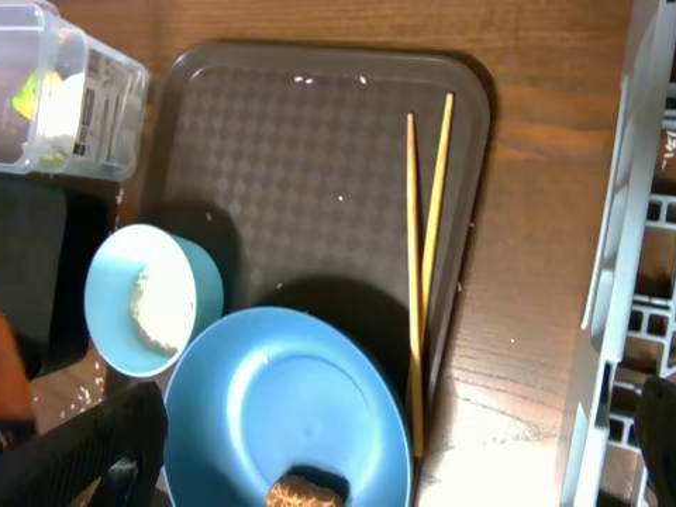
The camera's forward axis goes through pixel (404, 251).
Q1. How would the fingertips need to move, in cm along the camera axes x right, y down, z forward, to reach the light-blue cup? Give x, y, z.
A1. (-25.6, 1.1, 29.5)

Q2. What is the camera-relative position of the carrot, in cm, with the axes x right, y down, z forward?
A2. (-29.1, 8.6, 32.9)

